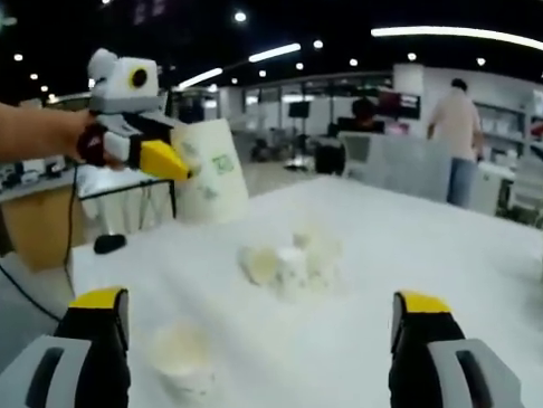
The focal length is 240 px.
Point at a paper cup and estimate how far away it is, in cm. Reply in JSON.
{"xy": [215, 197], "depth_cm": 18.1}
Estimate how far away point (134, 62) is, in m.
0.203
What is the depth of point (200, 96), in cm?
557.9
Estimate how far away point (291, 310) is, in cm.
35.7
